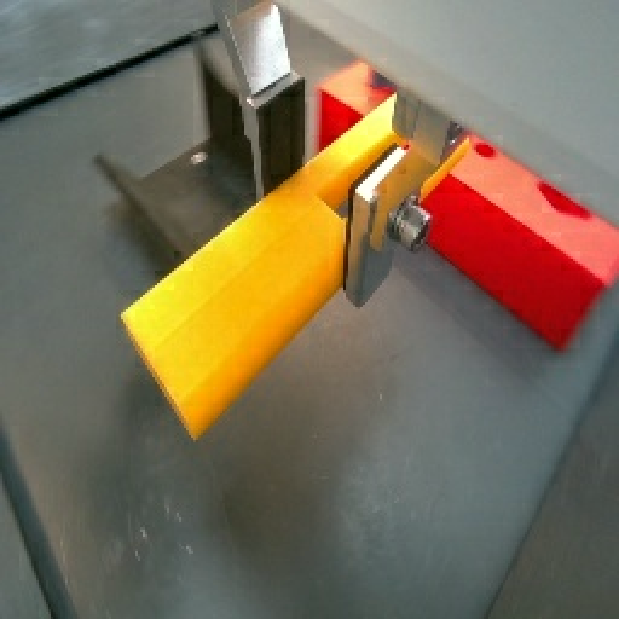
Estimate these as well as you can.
Comparing how far the surface at column 272, row 187 and the surface at column 42, row 110 are from the camera, the farther is the surface at column 42, row 110.
Measured point to point, the surface at column 477, row 284 and the surface at column 272, row 187 are 180mm apart.
The distance between the lens and the surface at column 569, row 453 is 200mm.
The surface at column 494, row 434 sits 214mm from the camera.
From the lens, the surface at column 530, row 284 is about 240mm away.
Measured from the camera, the farther of the surface at column 308, row 199 and the surface at column 477, row 284 is the surface at column 477, row 284.
